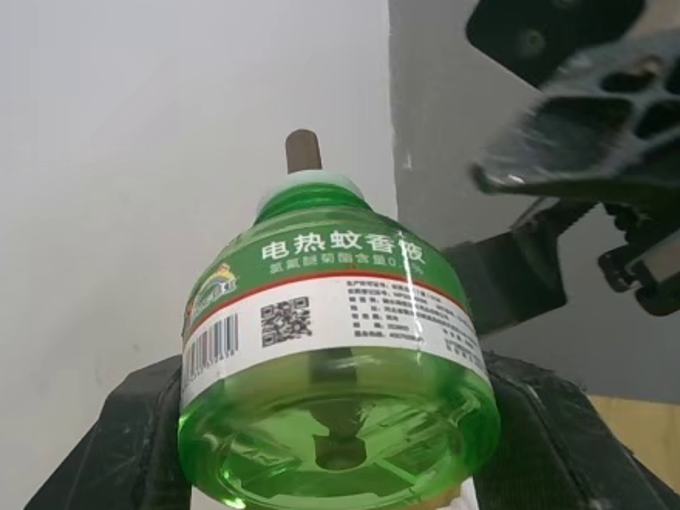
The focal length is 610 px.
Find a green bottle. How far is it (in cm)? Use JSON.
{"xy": [333, 368], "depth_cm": 6.6}
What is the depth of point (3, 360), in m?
0.247
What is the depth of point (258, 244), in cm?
7.8
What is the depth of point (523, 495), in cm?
7.3
